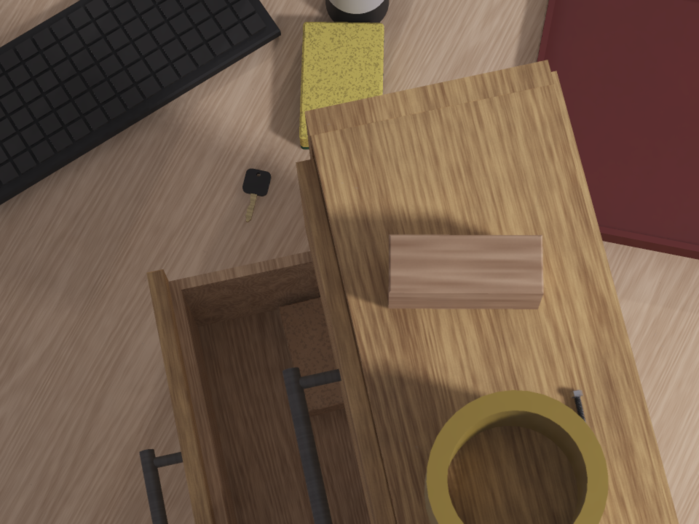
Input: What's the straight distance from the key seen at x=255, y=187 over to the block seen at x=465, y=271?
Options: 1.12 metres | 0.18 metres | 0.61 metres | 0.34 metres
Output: 0.61 metres
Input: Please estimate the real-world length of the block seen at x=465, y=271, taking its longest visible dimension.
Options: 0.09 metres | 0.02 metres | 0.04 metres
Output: 0.09 metres
